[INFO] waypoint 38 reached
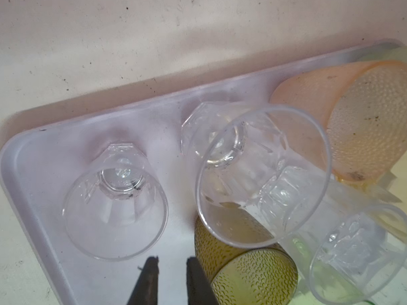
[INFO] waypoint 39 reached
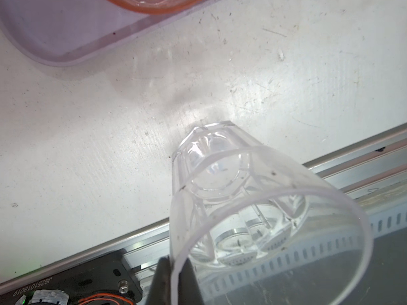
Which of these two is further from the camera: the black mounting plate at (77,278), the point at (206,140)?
The black mounting plate at (77,278) sits farther back.
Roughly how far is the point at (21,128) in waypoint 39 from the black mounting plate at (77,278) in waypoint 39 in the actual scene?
Somewhere around 15.7cm.
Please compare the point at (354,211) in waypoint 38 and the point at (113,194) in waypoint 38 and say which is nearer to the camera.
The point at (354,211) in waypoint 38 is nearer the lens.
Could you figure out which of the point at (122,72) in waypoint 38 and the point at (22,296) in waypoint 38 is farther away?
The point at (22,296) in waypoint 38 is deeper.
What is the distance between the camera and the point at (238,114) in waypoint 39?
The point at (238,114) in waypoint 39 sits about 19.8cm away.
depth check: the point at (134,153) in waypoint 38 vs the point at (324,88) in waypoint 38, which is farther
The point at (134,153) in waypoint 38 lies farther out.
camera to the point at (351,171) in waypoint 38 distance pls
Looks like 17.7cm.
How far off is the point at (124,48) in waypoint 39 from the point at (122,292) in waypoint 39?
It's about 24.0cm.
